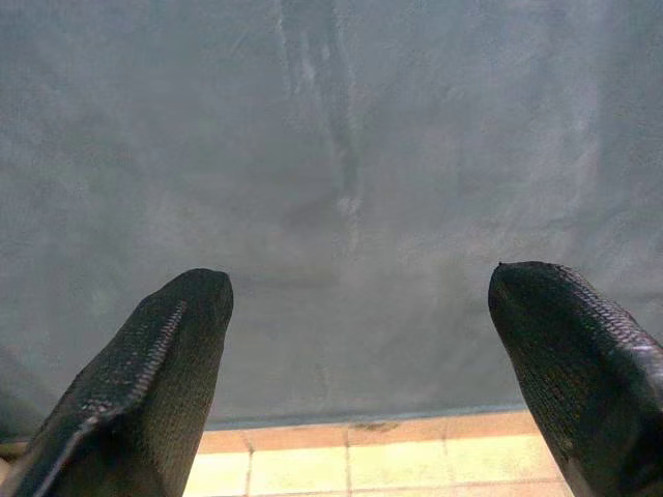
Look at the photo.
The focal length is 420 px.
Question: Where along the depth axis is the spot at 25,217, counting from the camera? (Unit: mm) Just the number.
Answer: 457

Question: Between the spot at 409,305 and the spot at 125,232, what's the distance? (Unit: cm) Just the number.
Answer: 36.3

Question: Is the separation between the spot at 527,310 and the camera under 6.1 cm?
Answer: No.

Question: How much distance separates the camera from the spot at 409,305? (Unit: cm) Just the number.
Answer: 57.3

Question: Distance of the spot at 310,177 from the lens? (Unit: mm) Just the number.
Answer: 439

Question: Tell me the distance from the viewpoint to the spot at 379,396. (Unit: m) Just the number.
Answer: 0.737

